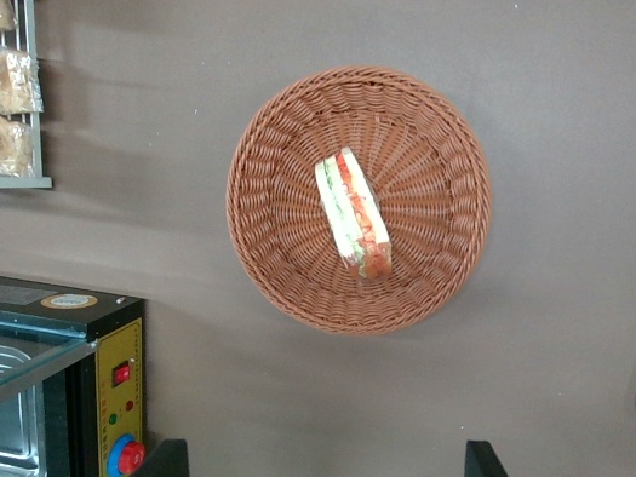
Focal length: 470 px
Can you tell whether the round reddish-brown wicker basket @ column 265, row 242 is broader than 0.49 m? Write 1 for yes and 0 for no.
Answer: 0
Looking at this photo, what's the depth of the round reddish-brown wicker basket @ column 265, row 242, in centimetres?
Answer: 56.2 cm
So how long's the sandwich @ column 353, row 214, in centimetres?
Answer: 14.4 cm
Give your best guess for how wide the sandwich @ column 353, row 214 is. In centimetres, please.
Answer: 5.1 cm
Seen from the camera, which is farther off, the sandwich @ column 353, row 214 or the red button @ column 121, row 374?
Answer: the red button
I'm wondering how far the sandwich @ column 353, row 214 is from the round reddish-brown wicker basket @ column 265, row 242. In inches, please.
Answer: 5.7 in
